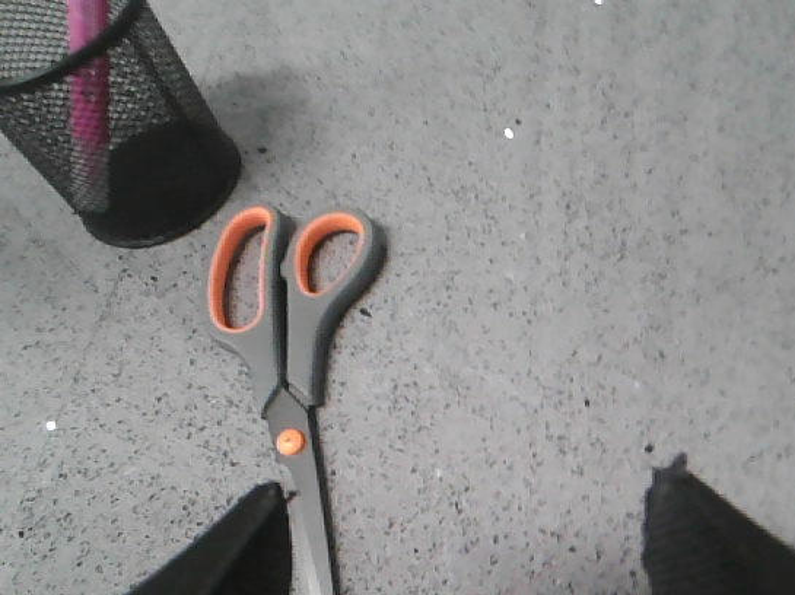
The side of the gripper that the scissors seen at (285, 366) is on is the left.
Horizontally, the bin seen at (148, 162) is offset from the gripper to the left.
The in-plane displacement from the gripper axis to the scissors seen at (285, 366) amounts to 7 cm to the left and 4 cm down.
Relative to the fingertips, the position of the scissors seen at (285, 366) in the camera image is higher.
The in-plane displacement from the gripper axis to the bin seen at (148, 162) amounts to 14 cm to the left and 3 cm up.
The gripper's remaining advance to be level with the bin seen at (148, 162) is 23 cm.
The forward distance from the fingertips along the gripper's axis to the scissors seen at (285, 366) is 16 cm.
